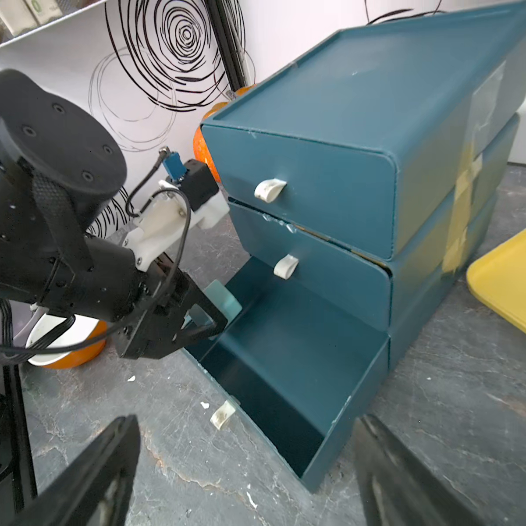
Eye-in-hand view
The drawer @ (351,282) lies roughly 0.160 metres from the fingertips.
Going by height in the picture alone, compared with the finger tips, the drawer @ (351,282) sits higher.
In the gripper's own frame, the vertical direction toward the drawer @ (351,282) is down.
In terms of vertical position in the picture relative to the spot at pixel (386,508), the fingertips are further up.
